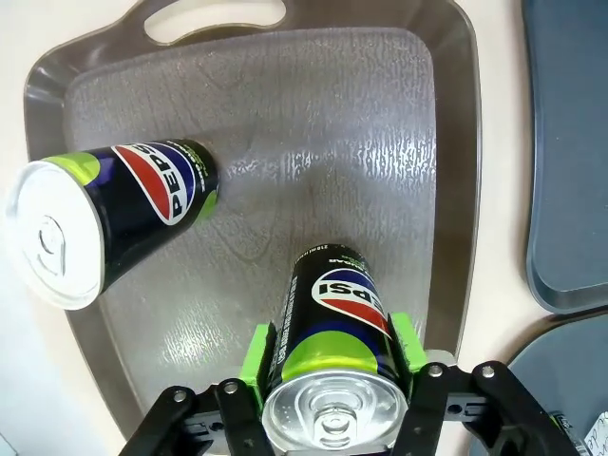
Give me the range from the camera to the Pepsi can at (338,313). 12.1 cm.
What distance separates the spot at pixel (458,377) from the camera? About 9.6 cm.
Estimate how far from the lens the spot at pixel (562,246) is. Maybe 20.4 cm.
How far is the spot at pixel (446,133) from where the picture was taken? 18.1 cm or so.
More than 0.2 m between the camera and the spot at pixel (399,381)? nope
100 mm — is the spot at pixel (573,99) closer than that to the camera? nope
